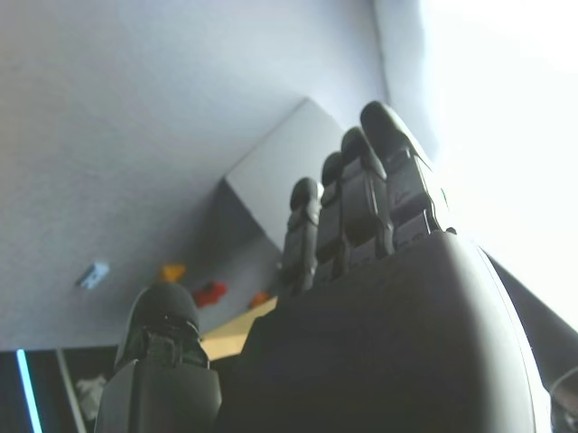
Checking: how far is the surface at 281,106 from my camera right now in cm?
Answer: It's roughly 33.9 centimeters from the lens.
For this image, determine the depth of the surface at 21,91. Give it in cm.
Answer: Maybe 19.6 centimeters.
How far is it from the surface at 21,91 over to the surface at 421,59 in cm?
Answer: Close to 37.0 centimeters.
